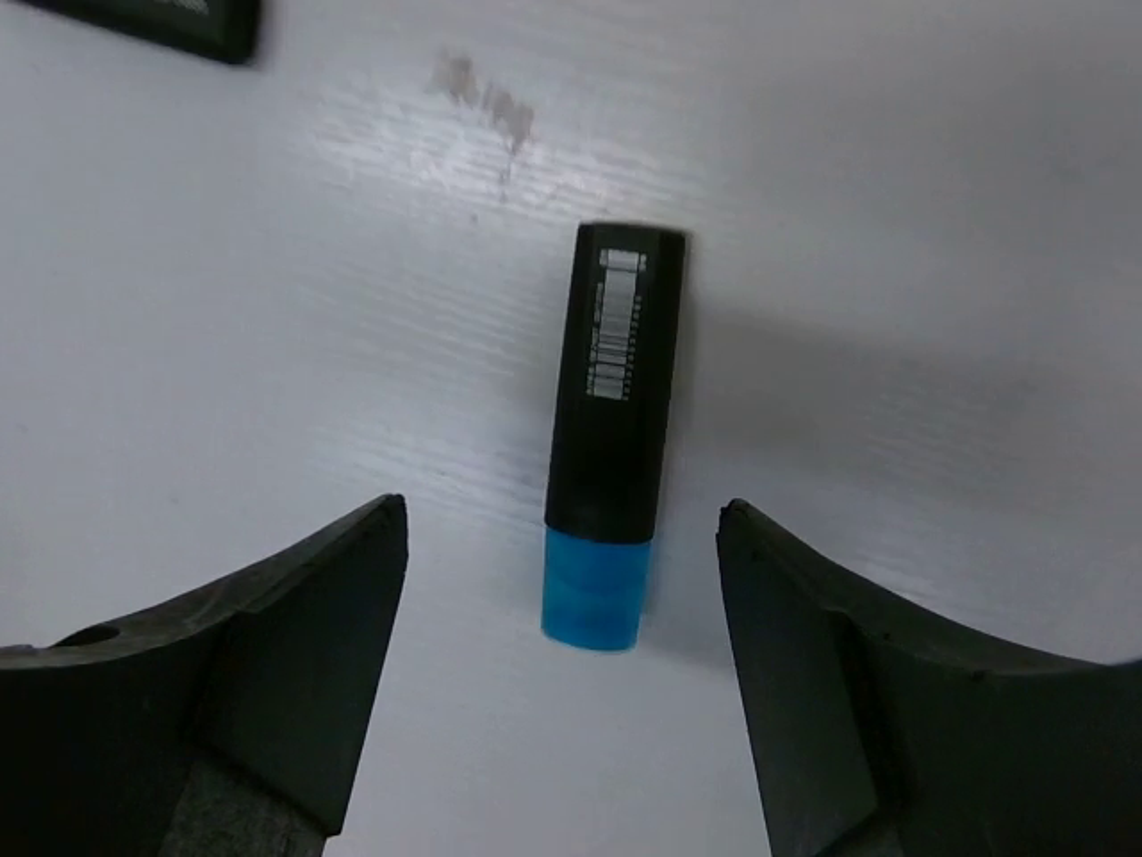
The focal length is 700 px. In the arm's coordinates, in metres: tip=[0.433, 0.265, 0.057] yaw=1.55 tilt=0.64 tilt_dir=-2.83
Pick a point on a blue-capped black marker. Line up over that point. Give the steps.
Blue-capped black marker: pixel (616, 374)
Going straight down, the gripper lands at: (582, 482)
Error right in the picture ≈ 0.007 m
Error up in the picture ≈ 0.026 m
Picture right, in the arm's axes = (cos(yaw), sin(yaw)) = (cos(1.55), sin(1.55)) = (0.021, 1.000)
Picture up, in the arm's axes = (-sin(yaw), cos(yaw)) = (-1.000, 0.021)
Move = error right × picture right + error up × picture up = 0.007 × (0.021, 1.000) + 0.026 × (-1.000, 0.021) = (-0.026, 0.008) m
Target = tip + move = (0.433, 0.265) + (-0.026, 0.008) = (0.407, 0.273) m
Distance to move = √((-0.026)² + 0.008²) = 0.027 m
Lined up before the move (within 0.02 m)? 0.027 ≥ 0.02, so no
